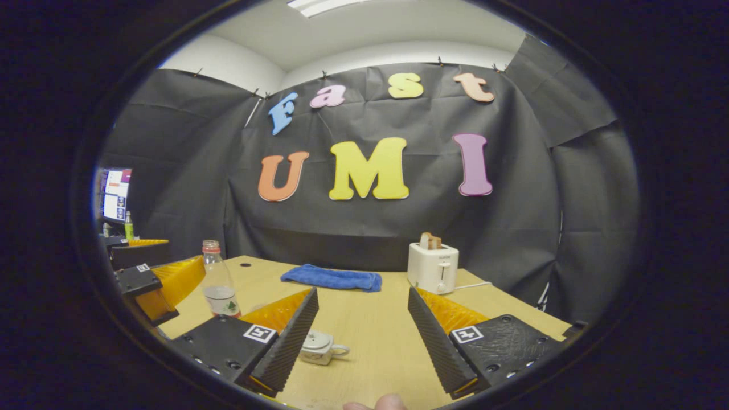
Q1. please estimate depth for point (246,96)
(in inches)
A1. Estimated at 37.6 in.

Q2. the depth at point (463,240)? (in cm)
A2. It's about 65.8 cm away.

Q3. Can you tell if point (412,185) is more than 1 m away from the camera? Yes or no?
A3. No

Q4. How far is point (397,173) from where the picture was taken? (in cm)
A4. I'd say 73.0 cm.

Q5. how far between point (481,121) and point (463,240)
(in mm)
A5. I get 621 mm.

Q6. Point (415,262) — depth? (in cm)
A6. Roughly 56.1 cm.

